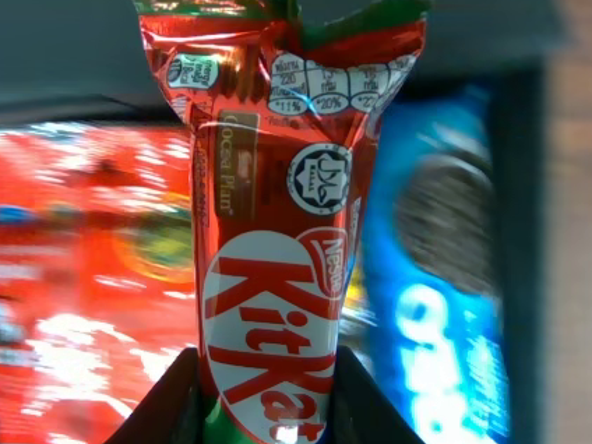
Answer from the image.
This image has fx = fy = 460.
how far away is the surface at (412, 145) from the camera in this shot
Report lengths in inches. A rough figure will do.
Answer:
6 inches
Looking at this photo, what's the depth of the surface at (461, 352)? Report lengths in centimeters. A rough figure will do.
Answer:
18 centimeters
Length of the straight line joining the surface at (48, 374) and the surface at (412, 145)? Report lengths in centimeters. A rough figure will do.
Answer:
14 centimeters
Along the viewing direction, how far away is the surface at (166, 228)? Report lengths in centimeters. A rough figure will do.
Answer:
14 centimeters
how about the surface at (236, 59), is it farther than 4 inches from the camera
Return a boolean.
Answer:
False
